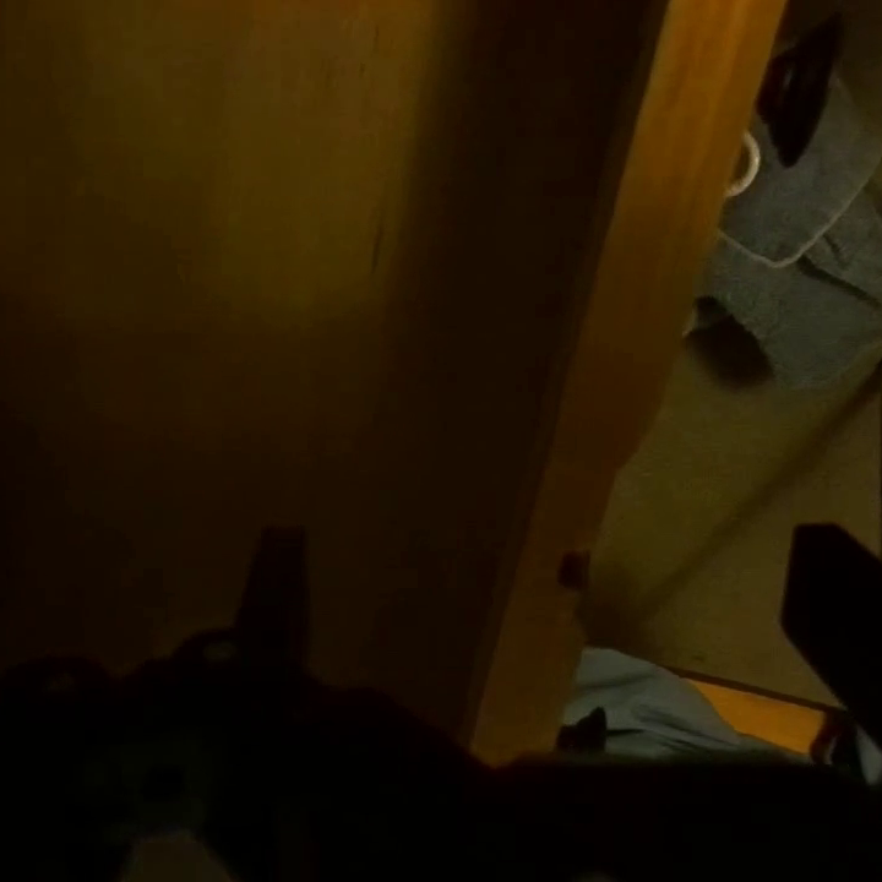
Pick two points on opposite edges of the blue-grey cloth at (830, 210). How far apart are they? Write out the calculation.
Physical span ≈ 19.0 cm
Edge pixels: (780, 381), (859, 116)
Span in pixels = √((859 - 780)² + (381 - 116)²) = 277 px
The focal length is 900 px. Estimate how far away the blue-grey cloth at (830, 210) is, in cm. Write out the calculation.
Distance = focal length × physical span / span in pixels = 900 × 19.0 / 277 = 61.7 cm
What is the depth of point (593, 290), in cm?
12.7
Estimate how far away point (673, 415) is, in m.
0.79
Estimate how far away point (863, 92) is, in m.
0.68
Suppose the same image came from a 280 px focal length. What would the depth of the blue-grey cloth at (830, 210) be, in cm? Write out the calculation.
Distance = focal length × physical span / span in pixels = 280 × 19.0 / 277 = 19.2 cm
